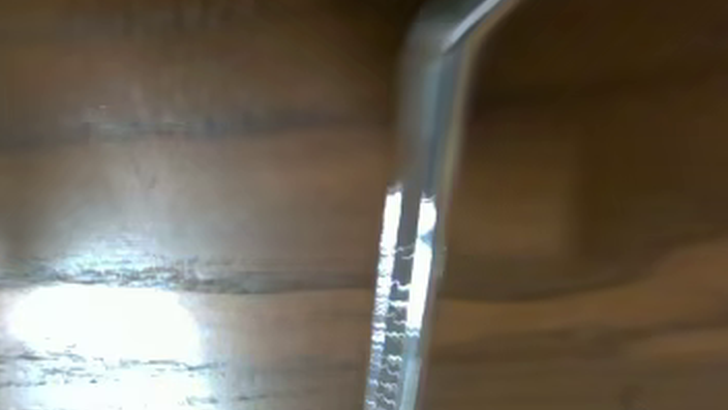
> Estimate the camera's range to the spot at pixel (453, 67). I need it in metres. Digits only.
0.108
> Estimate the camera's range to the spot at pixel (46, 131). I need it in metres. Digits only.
0.098
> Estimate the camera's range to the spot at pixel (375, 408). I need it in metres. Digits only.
0.131
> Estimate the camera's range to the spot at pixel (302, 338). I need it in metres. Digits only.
0.122
